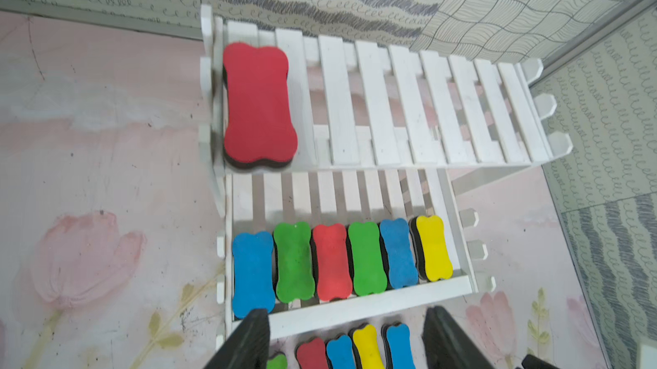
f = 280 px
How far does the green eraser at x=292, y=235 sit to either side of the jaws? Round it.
About 6 centimetres left.
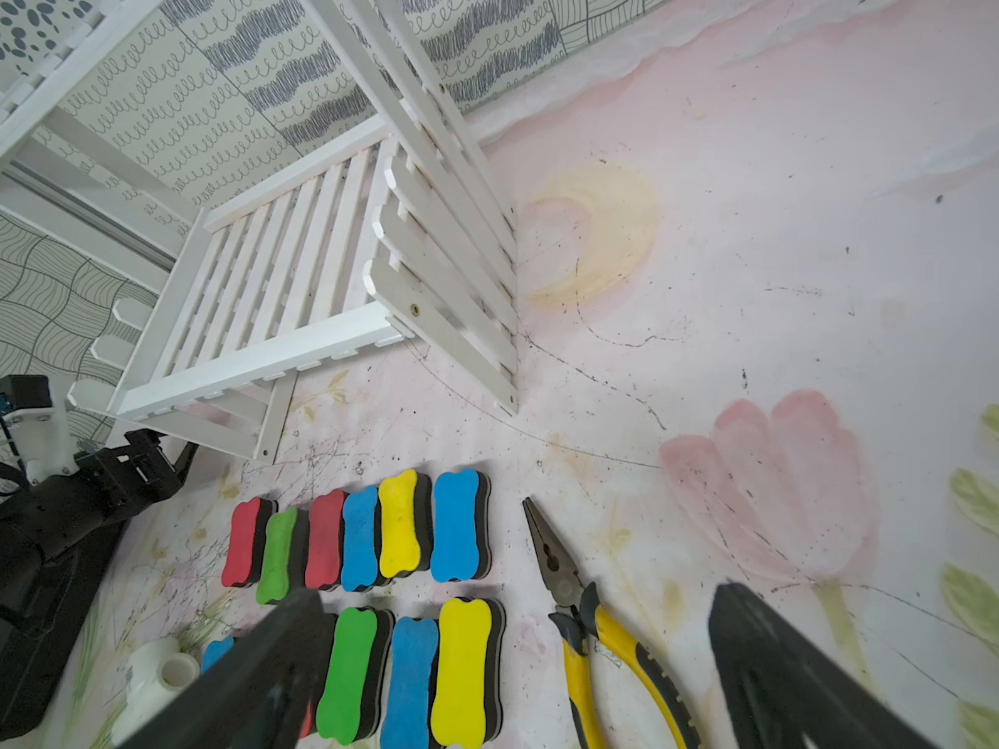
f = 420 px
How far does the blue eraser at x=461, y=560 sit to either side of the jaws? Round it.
About 4 centimetres left.
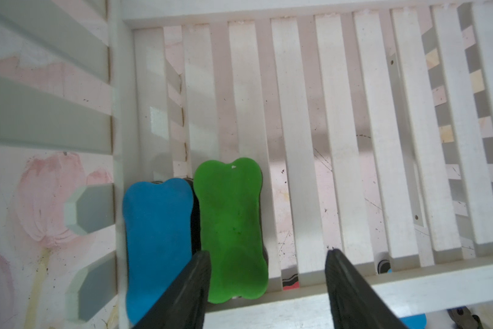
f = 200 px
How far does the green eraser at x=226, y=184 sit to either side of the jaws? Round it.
About 2 centimetres left.
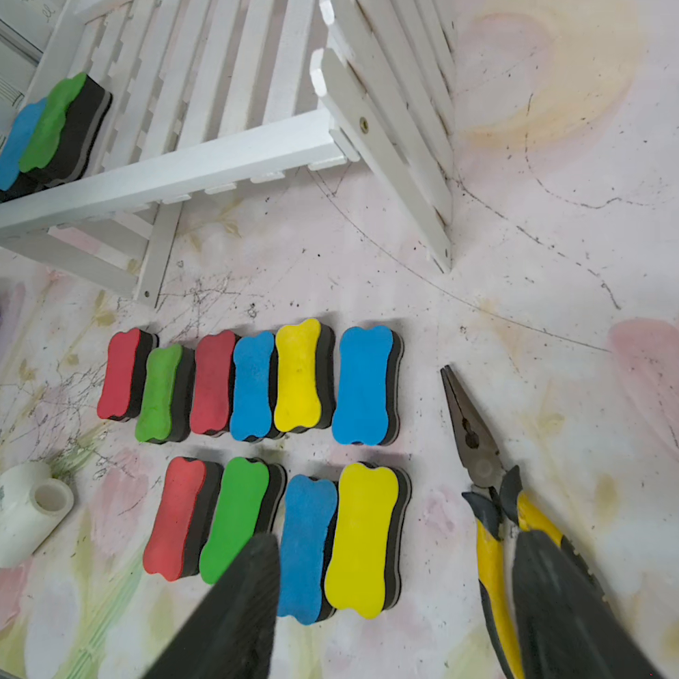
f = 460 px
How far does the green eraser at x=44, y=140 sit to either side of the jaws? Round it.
About 22 centimetres left.
